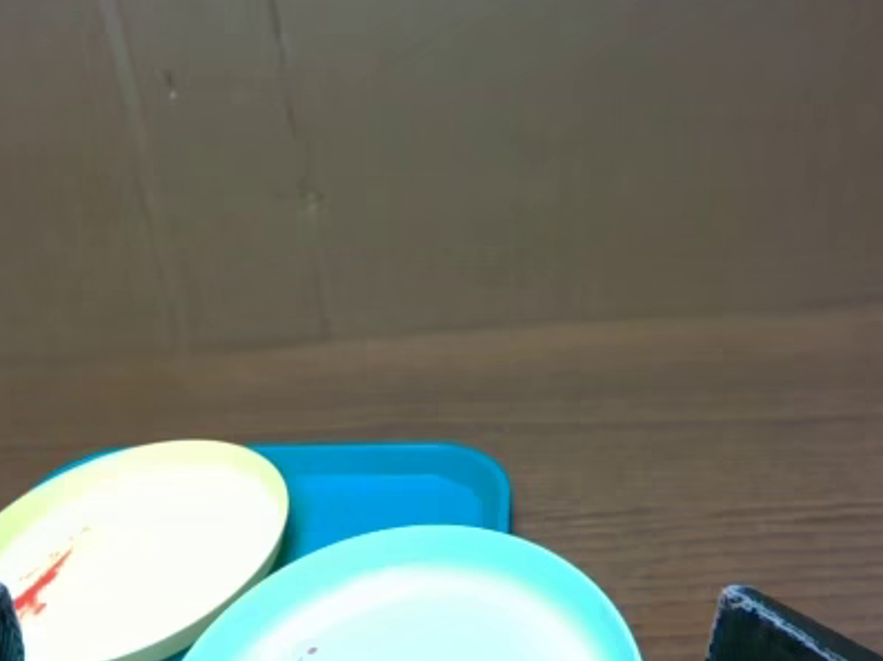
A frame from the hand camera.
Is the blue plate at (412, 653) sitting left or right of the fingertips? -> Looks like right.
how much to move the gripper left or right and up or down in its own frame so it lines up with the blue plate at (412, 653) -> Move 0.8 inches right and 6.6 inches down.
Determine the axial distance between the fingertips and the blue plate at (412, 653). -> About 6.1 inches, forward only.
